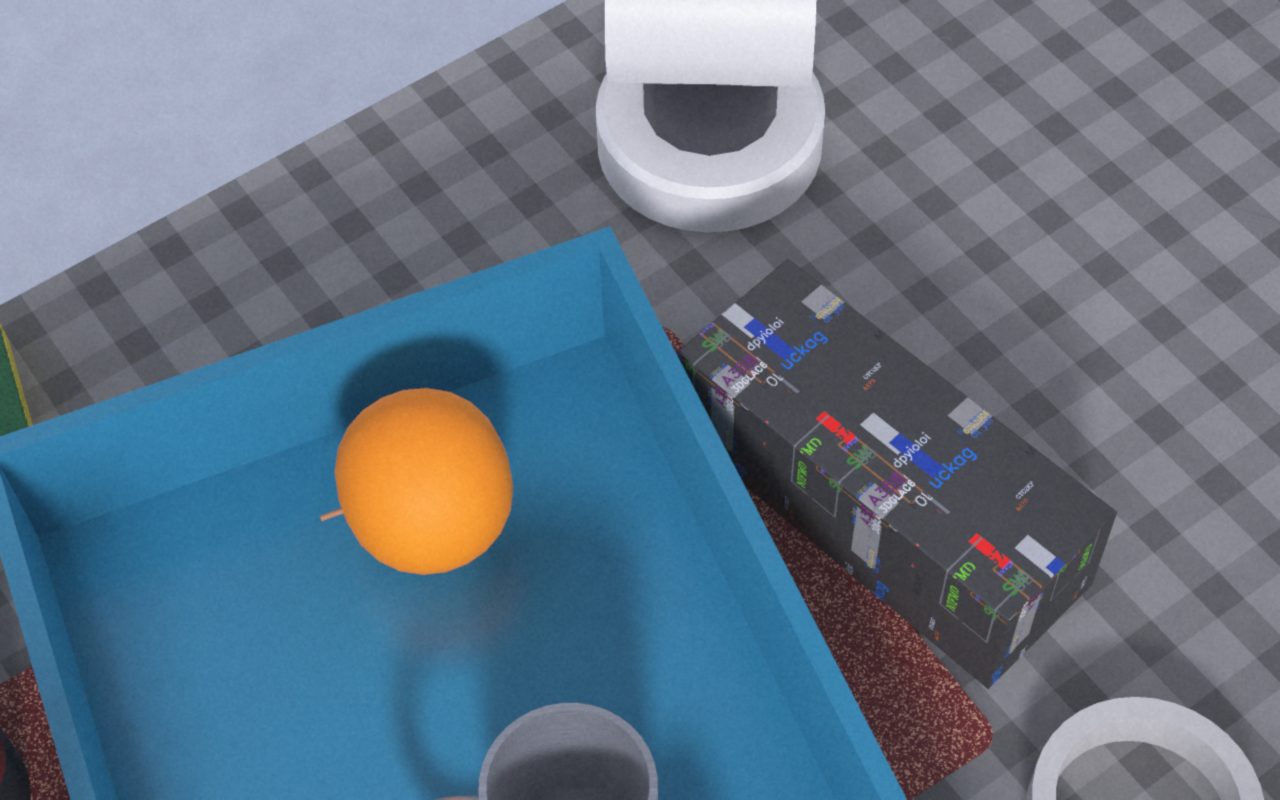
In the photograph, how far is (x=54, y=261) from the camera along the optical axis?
1861 mm

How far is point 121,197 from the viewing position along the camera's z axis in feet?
6.227

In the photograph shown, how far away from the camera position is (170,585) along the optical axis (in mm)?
954

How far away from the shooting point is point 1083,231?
1.056m

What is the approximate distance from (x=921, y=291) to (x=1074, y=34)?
0.192m

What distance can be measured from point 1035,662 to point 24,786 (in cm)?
44.0

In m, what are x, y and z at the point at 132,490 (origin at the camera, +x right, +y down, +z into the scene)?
(-0.234, 0.042, 0.969)

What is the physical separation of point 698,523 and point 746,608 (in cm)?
5.4

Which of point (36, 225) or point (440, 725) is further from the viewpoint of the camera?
point (36, 225)

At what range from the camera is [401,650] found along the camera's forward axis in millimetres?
935

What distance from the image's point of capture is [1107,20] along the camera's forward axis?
44.55 inches

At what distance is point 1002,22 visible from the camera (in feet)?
3.715

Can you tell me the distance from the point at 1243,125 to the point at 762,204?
260mm

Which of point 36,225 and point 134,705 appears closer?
point 134,705

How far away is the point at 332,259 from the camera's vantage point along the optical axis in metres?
1.056

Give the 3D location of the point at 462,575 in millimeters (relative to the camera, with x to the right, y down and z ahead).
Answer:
(-80, 80, 954)

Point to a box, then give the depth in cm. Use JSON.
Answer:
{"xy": [896, 472], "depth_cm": 90.2}

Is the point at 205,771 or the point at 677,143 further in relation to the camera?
the point at 677,143
